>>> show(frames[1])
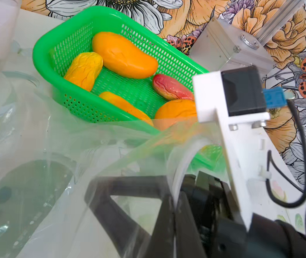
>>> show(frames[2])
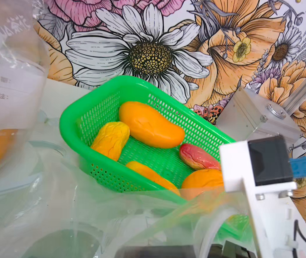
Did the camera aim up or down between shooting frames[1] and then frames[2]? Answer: up
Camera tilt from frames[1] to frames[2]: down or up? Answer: up
